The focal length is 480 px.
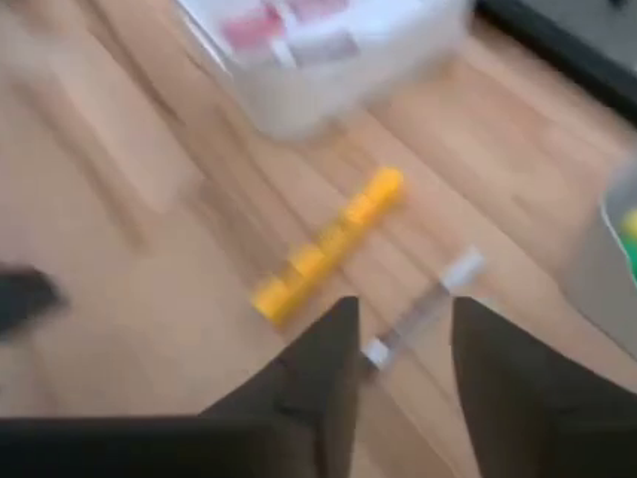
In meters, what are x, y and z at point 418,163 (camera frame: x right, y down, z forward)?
(0.069, -0.052, 0.326)

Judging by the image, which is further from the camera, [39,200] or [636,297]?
[39,200]

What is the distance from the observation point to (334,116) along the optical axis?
342mm

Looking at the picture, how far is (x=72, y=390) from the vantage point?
0.911 feet

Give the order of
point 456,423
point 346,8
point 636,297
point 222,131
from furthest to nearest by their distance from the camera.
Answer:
1. point 346,8
2. point 222,131
3. point 456,423
4. point 636,297

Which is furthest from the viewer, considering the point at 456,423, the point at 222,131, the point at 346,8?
the point at 346,8

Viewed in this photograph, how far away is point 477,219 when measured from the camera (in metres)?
0.300

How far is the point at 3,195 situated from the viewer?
0.350 meters

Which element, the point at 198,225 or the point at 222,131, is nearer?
the point at 198,225

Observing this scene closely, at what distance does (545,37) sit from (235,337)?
311 millimetres

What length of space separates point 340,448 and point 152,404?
8.85 inches

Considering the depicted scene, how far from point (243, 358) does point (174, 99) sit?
21.3 cm

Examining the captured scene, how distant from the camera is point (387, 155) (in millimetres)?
331

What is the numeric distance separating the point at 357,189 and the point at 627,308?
173mm

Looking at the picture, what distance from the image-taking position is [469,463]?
23.5 cm

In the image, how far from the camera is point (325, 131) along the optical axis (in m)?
0.347

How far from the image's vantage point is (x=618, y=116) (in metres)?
0.324

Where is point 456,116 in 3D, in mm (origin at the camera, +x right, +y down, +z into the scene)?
(100, -88, 342)

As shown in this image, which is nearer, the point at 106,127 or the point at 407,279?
the point at 407,279

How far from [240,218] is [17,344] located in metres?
0.146

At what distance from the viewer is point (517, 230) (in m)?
0.293

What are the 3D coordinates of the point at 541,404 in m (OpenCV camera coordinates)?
(0.030, 0.022, 0.062)

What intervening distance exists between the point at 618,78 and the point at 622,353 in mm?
204
